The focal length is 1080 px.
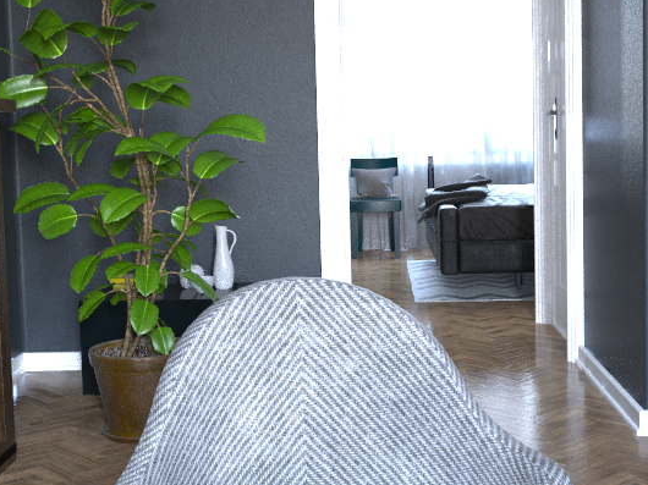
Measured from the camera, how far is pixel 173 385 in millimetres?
1562

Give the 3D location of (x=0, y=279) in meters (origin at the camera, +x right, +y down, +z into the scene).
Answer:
(-1.02, 0.12, 3.42)

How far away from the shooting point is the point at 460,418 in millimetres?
1627

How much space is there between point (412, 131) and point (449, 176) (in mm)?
495

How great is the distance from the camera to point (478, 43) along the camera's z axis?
914 cm

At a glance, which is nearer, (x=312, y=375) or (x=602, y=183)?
(x=312, y=375)

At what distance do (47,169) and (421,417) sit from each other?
11.5 feet

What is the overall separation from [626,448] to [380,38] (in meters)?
6.19

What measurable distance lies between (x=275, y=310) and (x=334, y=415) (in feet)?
0.62

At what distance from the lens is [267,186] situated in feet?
15.7

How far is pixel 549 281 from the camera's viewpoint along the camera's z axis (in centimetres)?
566

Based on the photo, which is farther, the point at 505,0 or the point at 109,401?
the point at 505,0

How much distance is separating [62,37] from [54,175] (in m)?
1.34

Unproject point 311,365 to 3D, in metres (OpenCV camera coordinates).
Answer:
(-0.02, 0.19, 1.69)

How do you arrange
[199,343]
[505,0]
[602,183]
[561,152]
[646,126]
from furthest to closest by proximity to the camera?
[505,0] → [561,152] → [602,183] → [646,126] → [199,343]

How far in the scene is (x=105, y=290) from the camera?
15.2 ft

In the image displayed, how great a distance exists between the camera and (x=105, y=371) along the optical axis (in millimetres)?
3667

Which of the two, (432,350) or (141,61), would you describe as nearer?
(432,350)

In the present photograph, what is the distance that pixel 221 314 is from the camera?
1644 millimetres

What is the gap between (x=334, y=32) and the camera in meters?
4.67

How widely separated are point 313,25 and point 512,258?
2.38 m

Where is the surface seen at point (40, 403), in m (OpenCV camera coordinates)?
(-1.12, 0.64, 4.28)

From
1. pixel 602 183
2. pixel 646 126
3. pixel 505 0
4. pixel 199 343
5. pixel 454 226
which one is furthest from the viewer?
pixel 505 0
